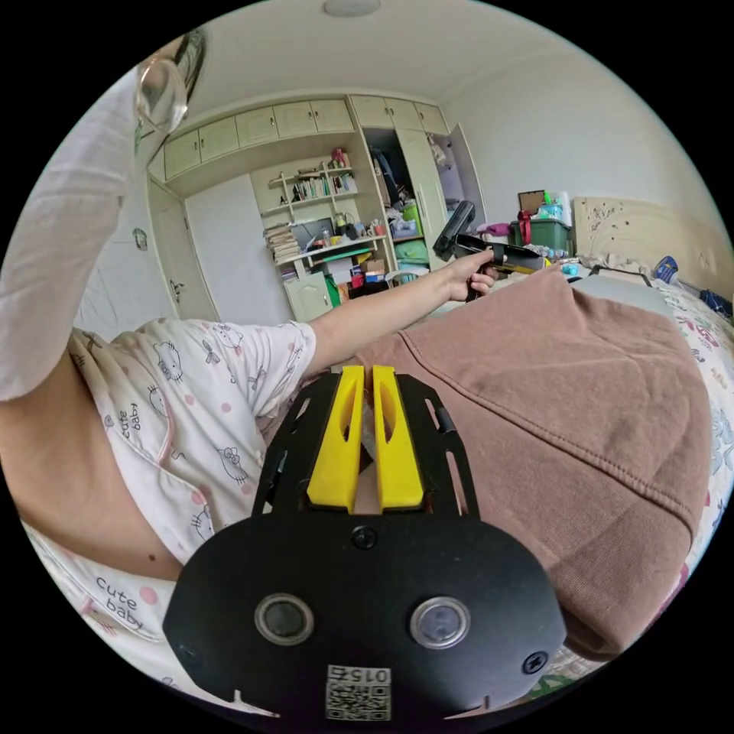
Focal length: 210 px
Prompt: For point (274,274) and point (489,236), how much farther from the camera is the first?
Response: Approximately 0.74 m

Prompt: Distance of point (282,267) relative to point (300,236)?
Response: Approximately 0.55 m

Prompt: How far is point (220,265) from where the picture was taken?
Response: Approximately 2.52 m

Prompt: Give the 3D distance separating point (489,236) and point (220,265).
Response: Approximately 3.74 m

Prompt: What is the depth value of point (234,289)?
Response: Approximately 2.74 m

